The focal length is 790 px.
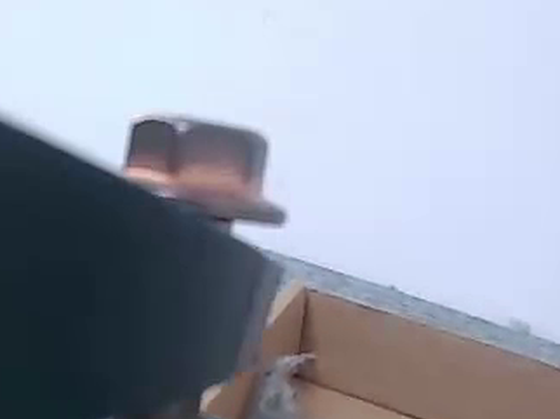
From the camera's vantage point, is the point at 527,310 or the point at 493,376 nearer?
the point at 493,376

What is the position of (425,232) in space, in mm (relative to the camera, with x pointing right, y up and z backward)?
(82, -13, -456)

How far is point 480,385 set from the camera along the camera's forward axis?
0.312 metres

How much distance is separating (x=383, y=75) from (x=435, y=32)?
0.034m

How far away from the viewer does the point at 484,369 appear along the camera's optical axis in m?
0.311

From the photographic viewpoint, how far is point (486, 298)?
1.498 ft

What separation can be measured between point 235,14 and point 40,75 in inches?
5.38

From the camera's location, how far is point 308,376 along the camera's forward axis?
32.9 cm

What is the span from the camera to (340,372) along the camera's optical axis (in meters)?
0.325

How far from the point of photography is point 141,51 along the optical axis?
477 millimetres

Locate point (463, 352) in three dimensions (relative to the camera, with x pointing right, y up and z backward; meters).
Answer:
(0.071, -0.056, -0.311)

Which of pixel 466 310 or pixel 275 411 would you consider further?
pixel 466 310

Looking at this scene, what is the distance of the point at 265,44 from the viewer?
455 millimetres

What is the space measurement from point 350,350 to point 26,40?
12.03 inches

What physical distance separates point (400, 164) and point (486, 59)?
0.224 feet

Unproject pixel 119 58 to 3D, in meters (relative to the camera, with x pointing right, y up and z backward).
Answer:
(-0.098, 0.092, -0.482)

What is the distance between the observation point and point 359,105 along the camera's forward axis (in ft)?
1.472

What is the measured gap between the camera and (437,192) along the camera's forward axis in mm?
449

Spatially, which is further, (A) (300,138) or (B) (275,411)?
(A) (300,138)

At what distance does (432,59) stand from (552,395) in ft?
0.643

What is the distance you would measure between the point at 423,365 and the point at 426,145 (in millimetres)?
161
